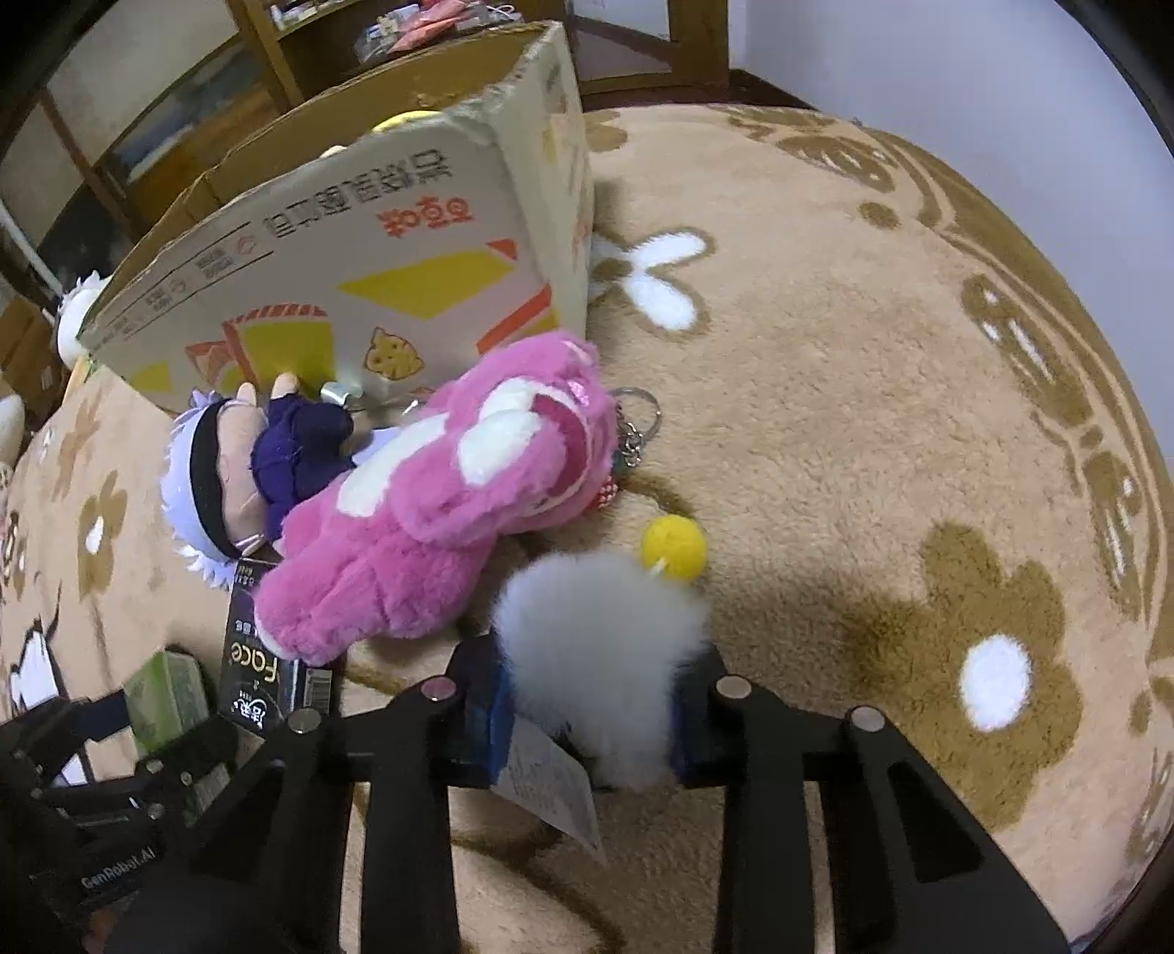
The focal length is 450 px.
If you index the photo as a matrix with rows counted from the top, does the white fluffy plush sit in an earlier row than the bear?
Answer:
no
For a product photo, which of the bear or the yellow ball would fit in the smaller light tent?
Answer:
the yellow ball
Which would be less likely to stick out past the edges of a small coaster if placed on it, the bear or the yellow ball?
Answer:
the yellow ball
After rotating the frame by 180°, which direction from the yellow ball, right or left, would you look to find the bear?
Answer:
right
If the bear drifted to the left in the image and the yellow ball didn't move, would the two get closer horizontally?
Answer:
no
